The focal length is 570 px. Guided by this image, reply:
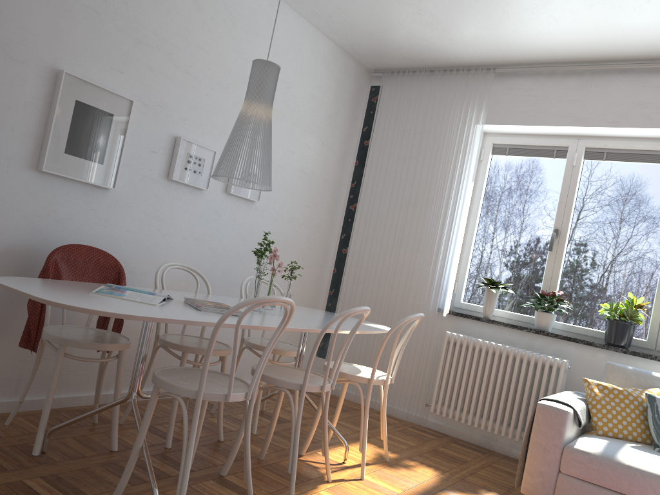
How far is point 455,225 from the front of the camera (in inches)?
177

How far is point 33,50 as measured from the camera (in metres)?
2.80

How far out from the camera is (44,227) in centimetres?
298

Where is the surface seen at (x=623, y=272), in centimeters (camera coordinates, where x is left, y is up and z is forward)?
(-211, -11, 412)

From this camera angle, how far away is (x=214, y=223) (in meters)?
3.95

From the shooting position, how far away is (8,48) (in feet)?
8.87

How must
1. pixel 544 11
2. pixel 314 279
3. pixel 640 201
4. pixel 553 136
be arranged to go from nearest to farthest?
pixel 544 11, pixel 640 201, pixel 553 136, pixel 314 279

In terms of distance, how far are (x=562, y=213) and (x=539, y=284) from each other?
1.86ft

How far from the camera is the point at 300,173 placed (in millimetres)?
4635

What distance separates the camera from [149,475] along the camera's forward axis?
2176 mm

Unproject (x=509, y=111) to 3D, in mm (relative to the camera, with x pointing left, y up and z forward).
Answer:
(-1405, 1146, 4475)

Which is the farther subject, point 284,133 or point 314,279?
point 314,279

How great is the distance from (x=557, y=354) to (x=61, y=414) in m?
3.21

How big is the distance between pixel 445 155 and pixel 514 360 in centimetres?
171

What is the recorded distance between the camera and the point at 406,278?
4.69 metres

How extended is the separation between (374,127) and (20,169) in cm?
302

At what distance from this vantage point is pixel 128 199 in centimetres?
336

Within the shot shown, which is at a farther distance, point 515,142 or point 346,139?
point 346,139

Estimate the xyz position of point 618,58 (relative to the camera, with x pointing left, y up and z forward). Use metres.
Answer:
(-2.02, 1.39, 4.00)

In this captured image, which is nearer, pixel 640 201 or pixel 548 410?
pixel 548 410

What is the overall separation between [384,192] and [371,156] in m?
0.38

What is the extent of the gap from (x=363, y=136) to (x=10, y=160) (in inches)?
123

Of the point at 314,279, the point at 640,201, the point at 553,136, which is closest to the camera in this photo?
the point at 640,201
